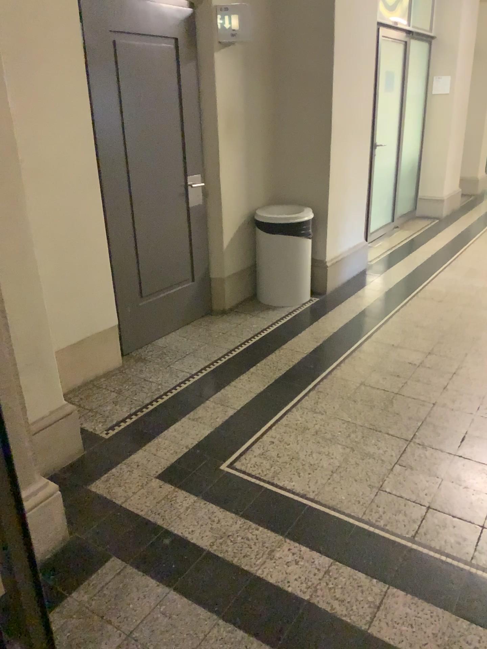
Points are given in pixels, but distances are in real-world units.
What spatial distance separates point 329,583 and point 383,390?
1380mm

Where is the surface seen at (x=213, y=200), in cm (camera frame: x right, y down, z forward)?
(-21, -85, 391)

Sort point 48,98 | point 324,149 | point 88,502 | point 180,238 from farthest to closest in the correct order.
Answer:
point 324,149
point 180,238
point 48,98
point 88,502

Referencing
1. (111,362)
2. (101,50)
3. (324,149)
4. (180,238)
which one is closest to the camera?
(101,50)

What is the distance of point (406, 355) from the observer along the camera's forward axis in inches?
133

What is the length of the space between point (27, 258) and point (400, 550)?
5.84ft

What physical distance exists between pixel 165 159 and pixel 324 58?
1508 mm

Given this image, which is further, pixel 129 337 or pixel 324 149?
pixel 324 149

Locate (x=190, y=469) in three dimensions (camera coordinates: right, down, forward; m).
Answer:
(-0.23, 0.67, 2.38)

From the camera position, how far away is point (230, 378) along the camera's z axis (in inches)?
125

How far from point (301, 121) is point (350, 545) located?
3254mm

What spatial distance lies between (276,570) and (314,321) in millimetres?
2309

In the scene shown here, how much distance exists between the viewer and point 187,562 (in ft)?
6.17

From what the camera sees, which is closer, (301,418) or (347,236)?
(301,418)

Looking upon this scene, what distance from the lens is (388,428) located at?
8.63 feet

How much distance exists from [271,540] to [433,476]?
0.78 meters

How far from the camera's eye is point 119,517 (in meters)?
2.10

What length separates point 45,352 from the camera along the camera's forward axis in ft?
7.40

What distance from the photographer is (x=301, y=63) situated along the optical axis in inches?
159

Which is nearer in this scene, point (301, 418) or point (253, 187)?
point (301, 418)

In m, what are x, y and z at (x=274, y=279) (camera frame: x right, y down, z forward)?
(0.25, -0.30, 4.25)

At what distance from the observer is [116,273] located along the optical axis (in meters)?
3.23

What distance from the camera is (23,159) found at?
2469mm
